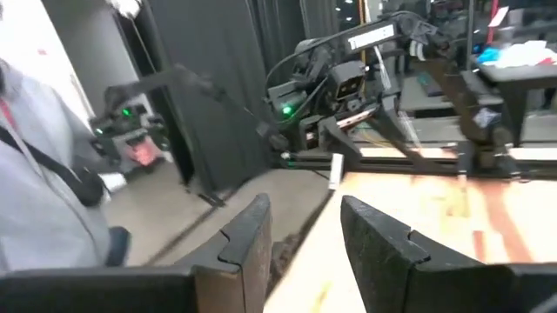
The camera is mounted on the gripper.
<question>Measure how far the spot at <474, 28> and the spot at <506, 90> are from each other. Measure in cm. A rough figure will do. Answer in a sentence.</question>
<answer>Taking depth into account, the spot at <474, 28> and the spot at <506, 90> are 282cm apart.</answer>
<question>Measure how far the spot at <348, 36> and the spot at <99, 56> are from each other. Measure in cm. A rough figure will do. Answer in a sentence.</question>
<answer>Taking depth into account, the spot at <348, 36> and the spot at <99, 56> are 342cm apart.</answer>
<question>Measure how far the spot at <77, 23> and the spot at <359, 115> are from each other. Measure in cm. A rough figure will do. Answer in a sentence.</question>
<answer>Taking depth into account, the spot at <77, 23> and the spot at <359, 115> are 361cm apart.</answer>
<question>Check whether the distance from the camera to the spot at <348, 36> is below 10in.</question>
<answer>nope</answer>
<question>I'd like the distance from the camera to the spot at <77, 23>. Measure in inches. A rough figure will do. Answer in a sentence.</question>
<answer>The spot at <77, 23> is at a depth of 114in.</answer>
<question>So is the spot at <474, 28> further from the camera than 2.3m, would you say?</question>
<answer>yep</answer>
